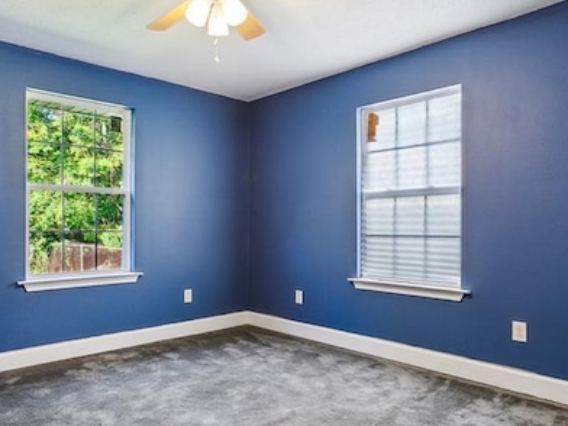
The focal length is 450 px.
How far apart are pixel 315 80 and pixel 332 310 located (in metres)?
2.10

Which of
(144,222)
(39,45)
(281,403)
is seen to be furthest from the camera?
(144,222)

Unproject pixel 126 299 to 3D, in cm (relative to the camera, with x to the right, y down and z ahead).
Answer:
(-137, 75, 379)

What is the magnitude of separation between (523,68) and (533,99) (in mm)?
215

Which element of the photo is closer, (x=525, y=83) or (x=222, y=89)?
(x=525, y=83)

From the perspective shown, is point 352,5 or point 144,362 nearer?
point 352,5

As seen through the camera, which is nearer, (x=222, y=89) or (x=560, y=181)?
(x=560, y=181)

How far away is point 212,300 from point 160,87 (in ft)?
6.93

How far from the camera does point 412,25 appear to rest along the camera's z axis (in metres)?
3.10

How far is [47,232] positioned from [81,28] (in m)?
1.53

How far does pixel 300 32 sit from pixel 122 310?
8.65 ft

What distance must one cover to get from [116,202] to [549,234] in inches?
127

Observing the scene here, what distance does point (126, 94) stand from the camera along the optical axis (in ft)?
12.7

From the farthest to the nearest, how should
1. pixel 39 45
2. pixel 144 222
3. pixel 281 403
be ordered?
pixel 144 222 > pixel 39 45 > pixel 281 403

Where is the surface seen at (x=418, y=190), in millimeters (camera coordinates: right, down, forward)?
(1011, -166, 3522)

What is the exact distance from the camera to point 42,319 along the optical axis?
3287mm

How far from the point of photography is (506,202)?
305cm

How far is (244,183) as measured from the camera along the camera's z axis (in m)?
4.81

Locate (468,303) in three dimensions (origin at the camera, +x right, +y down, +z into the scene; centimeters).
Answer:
(127, 63, 319)

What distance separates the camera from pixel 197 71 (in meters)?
3.91

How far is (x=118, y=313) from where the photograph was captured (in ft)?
12.2

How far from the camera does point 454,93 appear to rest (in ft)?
11.1

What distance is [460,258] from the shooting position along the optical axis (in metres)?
3.27
